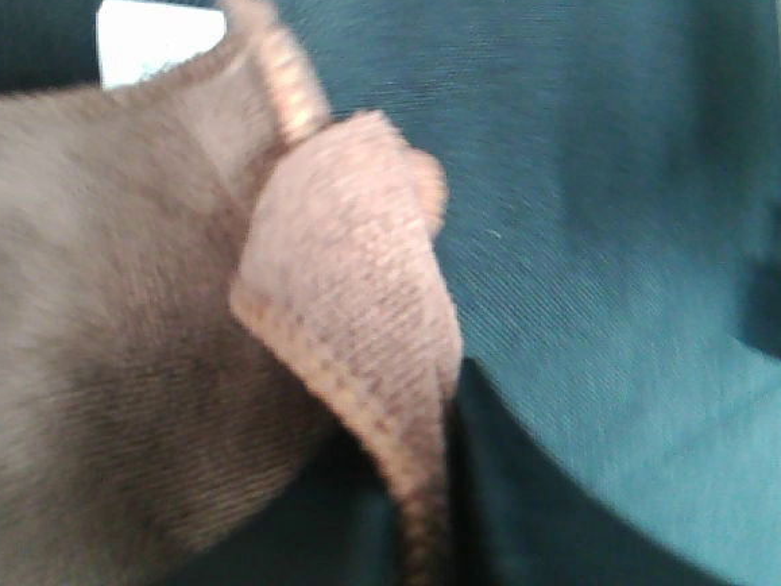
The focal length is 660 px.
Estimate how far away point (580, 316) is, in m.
0.247
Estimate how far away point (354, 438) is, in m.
0.088
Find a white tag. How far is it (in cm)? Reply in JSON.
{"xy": [155, 38], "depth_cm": 14.8}
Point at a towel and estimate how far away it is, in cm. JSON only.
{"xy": [143, 330], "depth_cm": 13.8}
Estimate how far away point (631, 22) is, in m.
0.255
